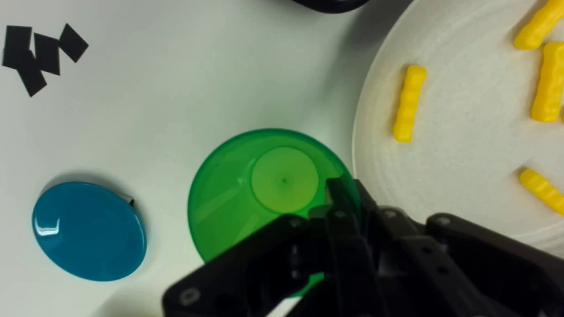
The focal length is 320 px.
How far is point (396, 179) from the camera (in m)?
0.253
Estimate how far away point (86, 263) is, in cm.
28.8
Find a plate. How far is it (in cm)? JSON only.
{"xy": [467, 175], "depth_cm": 25.2}
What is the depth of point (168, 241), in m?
0.287
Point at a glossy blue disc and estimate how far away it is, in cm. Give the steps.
Location: (88, 231)
Opposite edges: (32, 212), (146, 249)
Apparent size = √((146 − 32)² + (249 − 212)²) = 120 px
Physical size ≈ 9.9 cm
Distance = focal length × physical size ÷ apparent size = 320 × 9.9 ÷ 120 = 26.4 cm
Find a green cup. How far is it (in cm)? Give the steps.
Location: (229, 198)
Opposite edges: (187, 211), (336, 155)
Apparent size = √((336 − 187)² + (211 − 155)²) = 159 px
Physical size ≈ 8.6 cm
Distance = focal length × physical size ÷ apparent size = 320 × 8.6 ÷ 159 = 17.3 cm
